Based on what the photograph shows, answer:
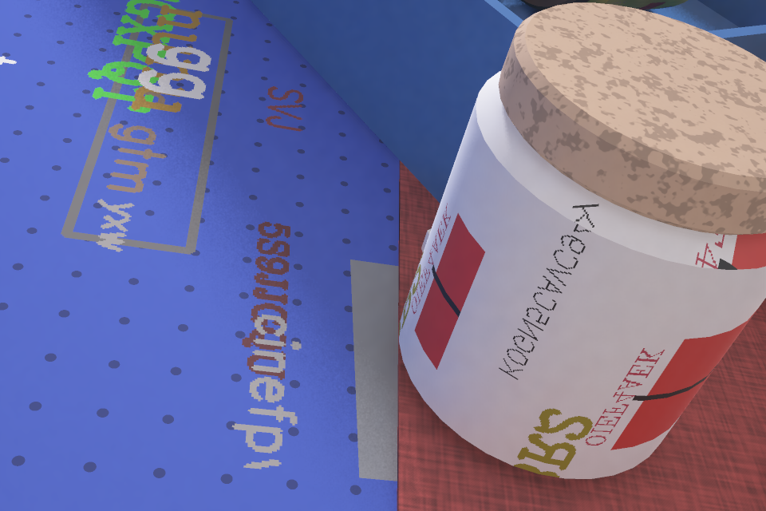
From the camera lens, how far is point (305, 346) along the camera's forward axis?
25.0 cm

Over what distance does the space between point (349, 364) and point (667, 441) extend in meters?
0.097

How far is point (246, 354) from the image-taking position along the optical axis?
0.243m

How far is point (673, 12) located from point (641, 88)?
1.191 ft

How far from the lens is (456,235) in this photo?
211 millimetres

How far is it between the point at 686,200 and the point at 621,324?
3.3cm

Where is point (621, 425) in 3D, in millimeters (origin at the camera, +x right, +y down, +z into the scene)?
(59, 42, 213)

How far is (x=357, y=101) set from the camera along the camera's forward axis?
0.348 metres

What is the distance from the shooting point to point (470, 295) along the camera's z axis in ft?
0.684

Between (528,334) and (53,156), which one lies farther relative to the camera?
(53,156)

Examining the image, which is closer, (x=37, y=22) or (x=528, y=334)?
(x=528, y=334)

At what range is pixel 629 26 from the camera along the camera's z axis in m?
0.214

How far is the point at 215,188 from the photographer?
295 mm

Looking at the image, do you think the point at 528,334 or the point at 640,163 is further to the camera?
the point at 528,334

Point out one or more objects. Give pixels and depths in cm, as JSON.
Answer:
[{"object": "jar", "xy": [593, 240], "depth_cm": 18.0}]

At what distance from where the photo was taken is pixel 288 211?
295 mm

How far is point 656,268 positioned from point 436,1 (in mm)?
152

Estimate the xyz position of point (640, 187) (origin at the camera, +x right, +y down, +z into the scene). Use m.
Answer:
(0.052, -0.014, 0.173)
